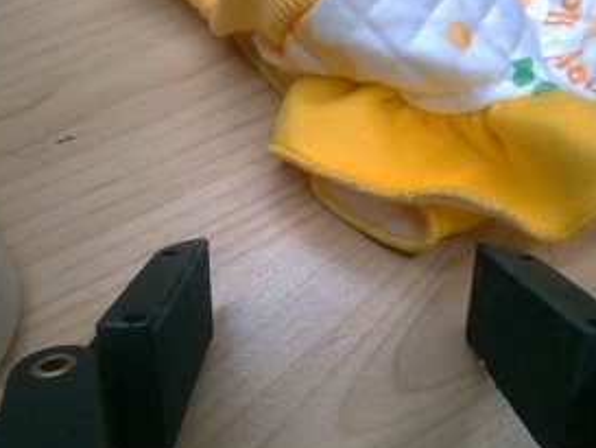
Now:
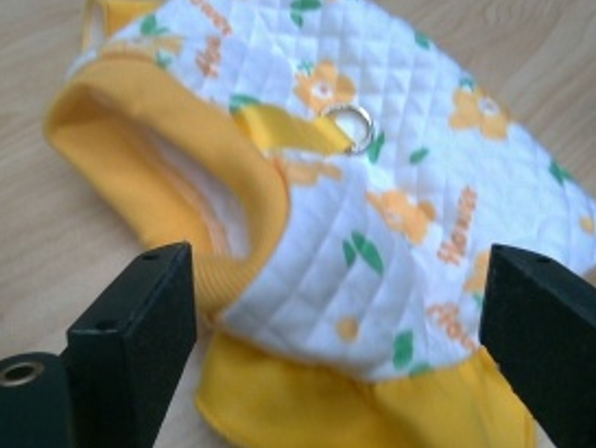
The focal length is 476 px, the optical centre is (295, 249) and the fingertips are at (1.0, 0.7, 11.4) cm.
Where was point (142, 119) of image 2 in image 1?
out of view
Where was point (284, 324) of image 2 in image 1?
[386, 18]
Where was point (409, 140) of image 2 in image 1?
out of view
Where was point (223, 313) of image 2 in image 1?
[311, 10]
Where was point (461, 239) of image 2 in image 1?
[575, 0]
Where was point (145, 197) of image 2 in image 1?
out of view
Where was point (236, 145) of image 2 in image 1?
out of view
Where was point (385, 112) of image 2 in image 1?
out of view
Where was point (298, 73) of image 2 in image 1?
out of view
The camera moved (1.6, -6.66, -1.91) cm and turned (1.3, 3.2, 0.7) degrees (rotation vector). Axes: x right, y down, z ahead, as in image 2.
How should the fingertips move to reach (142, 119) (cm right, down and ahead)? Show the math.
Match in image 1: out of view, so can't triangulate
Depth by eye ≈ 16.1 cm
Right of the camera = (x - centre x) · depth / focal length = (142 - 295) · 16.1 / 476 = -5.2 cm
Down from the camera = (y - centre y) · depth / focal length = (119 - 249) · 16.1 / 476 = -4.4 cm
Offset = (right, down, depth) - fingertips = (-5.2, -4.4, 16.1) - (1.0, 0.7, 11.4) = (-6.2, -5.1, 4.7) cm
Would the fingertips close on that exact spot? no
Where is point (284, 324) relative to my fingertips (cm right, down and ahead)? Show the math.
Match in image 1: (386, 18)
Lens distortion: small
With the camera's turn undone = (386, 18) rotated by (-1.3, -3.2, -0.7) degrees = (355, 32)
Disparity in y = 32 - 324 = -292 px
Pixels from centre = 32 - 249 = -217 px
Depth = (focal length · move down - pixels from centre · move ahead) / disparity = (476 · (-6.66) - (-217) · (-1.91)) / (-292) = (-3170.16 - 414.47) / (-292) = -3584.63 / (-292) = 12.3 cm
Right of the camera = (x - centre x) · depth / focal length = (284 - 295) · 12.3 / 476 = -0.3 cm
Down from the camera = (y - centre y) · depth / focal length = (324 - 249) · 12.3 / 476 = 1.9 cm
Offset = (right, down, depth) - fingertips = (-0.3, 1.9, 12.3) - (1.0, 0.7, 11.4) = (-1.3, 1.2, 0.9) cm
Would the fingertips close on that exact spot? maybe
